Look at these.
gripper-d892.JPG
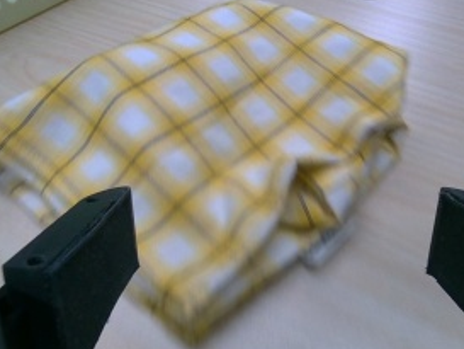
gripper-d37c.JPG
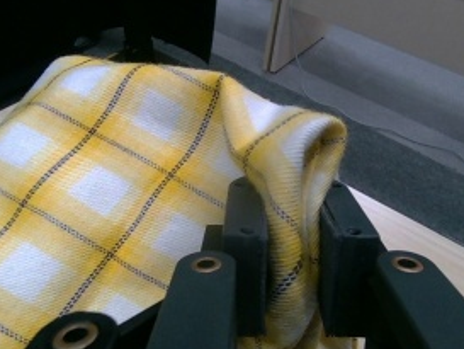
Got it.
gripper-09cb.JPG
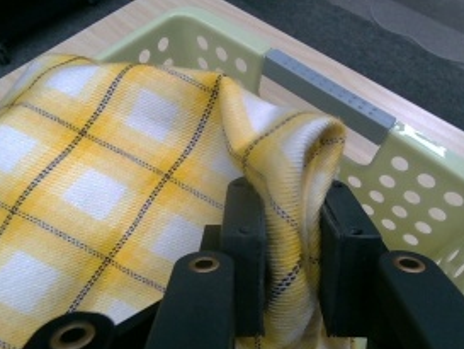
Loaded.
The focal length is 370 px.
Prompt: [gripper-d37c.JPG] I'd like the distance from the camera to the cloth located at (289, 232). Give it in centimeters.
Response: 8.0 centimetres

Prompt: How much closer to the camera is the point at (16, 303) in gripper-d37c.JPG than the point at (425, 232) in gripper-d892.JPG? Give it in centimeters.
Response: 9.9 centimetres

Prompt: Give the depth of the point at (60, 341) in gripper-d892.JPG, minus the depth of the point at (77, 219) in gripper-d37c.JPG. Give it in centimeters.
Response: -2.3 centimetres

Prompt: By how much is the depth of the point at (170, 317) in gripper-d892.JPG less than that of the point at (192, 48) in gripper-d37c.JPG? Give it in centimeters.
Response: 135.6 centimetres

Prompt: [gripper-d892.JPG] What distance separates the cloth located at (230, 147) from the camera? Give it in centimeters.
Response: 19.3 centimetres

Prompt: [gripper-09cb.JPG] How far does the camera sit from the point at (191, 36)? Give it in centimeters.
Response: 22.8 centimetres

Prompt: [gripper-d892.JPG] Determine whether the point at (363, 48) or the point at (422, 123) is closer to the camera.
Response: The point at (363, 48)

